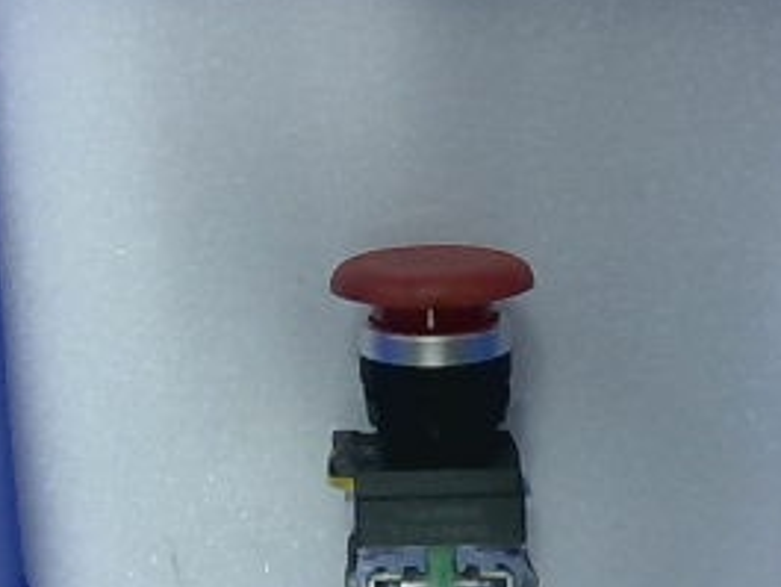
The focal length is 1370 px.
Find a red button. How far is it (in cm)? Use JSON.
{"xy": [422, 287], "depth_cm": 24.3}
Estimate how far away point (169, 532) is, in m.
0.288
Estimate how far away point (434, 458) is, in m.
0.258
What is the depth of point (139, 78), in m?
0.269
